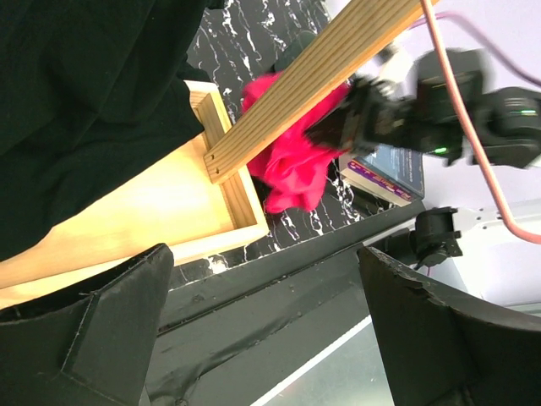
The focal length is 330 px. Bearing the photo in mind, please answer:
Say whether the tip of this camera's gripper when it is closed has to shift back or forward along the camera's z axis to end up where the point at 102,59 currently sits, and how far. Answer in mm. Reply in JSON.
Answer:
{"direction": "forward", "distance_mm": 118}

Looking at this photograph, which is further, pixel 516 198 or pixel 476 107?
pixel 516 198

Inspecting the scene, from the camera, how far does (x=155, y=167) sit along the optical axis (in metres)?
0.431

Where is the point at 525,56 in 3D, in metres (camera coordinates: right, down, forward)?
(0.542, -0.320, 0.698)

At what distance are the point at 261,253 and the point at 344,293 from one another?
0.171 metres

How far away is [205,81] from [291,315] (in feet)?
1.266

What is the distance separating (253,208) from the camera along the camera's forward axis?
1.455 ft

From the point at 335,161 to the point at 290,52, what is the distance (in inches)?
9.06

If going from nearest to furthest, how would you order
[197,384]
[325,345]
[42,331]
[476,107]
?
[42,331] < [476,107] < [197,384] < [325,345]

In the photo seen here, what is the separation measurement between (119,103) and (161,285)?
0.293 meters

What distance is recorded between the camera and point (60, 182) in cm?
34.2

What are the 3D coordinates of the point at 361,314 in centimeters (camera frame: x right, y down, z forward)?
(15.3, 18.4, 55.9)

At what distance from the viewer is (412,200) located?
28.27 inches

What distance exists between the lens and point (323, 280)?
1.765 feet

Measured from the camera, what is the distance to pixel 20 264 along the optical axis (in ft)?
1.018

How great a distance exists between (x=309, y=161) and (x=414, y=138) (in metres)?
0.141

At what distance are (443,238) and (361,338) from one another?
0.216m

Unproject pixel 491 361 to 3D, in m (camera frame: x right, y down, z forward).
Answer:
(0.042, 0.030, 0.062)

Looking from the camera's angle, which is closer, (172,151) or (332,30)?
(332,30)

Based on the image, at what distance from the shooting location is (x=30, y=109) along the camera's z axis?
261 millimetres

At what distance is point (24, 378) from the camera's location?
2.41 inches

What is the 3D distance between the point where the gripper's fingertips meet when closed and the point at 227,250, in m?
0.316

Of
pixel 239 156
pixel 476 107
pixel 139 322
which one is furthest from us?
pixel 239 156

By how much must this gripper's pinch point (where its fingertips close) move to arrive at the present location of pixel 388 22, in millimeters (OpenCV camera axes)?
(93, -163, 106)

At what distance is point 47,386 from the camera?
2.64 inches

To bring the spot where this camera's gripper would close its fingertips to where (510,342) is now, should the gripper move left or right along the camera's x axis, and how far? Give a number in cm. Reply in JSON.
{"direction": "right", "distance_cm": 4.4}

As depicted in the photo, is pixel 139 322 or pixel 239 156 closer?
pixel 139 322
